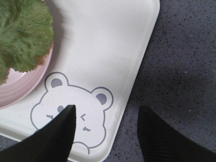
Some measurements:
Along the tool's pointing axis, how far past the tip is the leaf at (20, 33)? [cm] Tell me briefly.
13.4 cm more.
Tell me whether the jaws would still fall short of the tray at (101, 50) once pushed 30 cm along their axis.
no
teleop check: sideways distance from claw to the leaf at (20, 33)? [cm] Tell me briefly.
Estimate: 11.8 cm to the left.
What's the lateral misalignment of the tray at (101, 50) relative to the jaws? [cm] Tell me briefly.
Best guess: 0.8 cm to the left.
